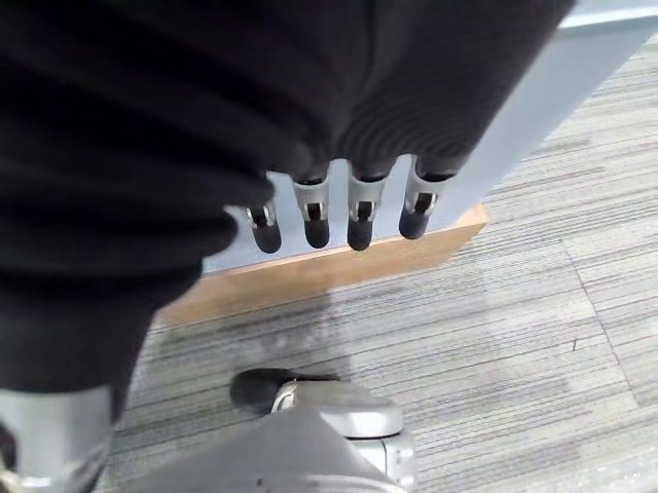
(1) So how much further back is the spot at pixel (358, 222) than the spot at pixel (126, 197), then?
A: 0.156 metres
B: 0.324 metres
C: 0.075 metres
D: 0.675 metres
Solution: A
